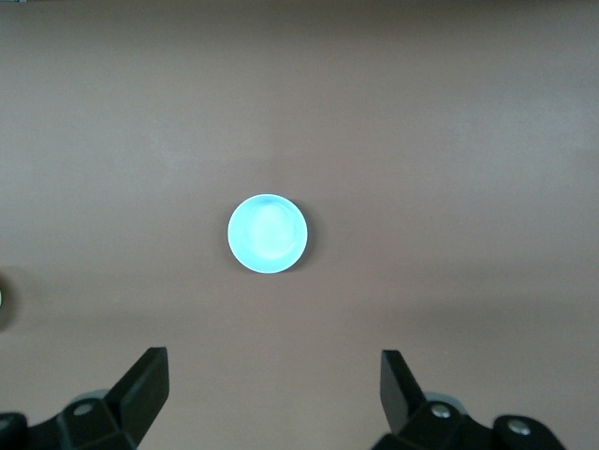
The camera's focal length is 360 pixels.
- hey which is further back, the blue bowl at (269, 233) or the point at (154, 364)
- The blue bowl at (269, 233) is further.
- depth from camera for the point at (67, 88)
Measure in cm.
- Somewhere near 58.5cm.
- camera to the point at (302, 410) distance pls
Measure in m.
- 0.612m from the camera.
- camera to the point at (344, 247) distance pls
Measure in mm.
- The point at (344, 247) sits about 586mm away.
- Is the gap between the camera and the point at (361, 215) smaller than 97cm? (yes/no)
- Yes.
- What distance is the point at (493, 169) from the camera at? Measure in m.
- I'd estimate 0.565m.
